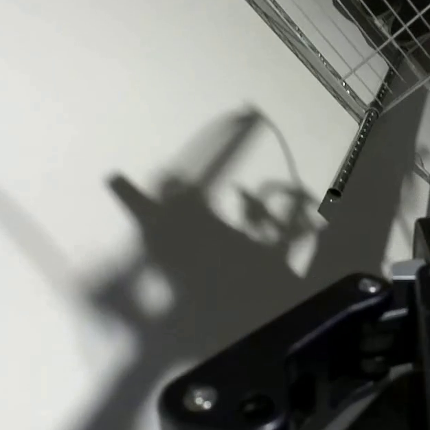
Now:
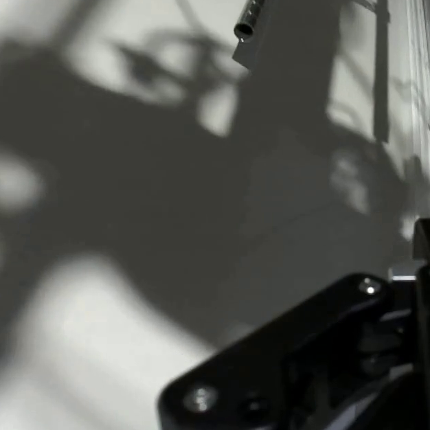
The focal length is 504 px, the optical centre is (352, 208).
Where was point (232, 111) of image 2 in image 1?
[311, 256]
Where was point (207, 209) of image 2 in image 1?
hidden
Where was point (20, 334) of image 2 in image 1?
[141, 420]
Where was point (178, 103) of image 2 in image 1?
[274, 243]
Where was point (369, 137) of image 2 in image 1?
hidden
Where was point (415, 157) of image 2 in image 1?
out of view
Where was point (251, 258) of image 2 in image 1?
hidden
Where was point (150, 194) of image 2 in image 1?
[244, 319]
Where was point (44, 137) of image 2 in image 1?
[182, 259]
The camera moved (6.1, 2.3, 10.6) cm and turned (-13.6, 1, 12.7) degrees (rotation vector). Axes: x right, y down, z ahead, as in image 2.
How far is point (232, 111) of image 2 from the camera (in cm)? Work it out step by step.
In image 1: (311, 256)
Lens distortion: small
Without the rotation = (311, 256) rotated by (13.6, -1, -12.7) degrees = (300, 146)
Parallax in x = 300 - 232 = 68 px
Pixels from centre = 300 - 352 = -52 px
Depth = (focal length * move right - pixels from centre * move ahead) / parallax = (504 * 6.1 - (-52) * 10.6) / 68 = (3074.4 - (-551.2)) / 68 = 3625.6 / 68 = 53.3 cm
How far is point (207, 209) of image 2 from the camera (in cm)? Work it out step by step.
In image 1: hidden, so can't triangulate
Estimated depth ~ 43.3 cm
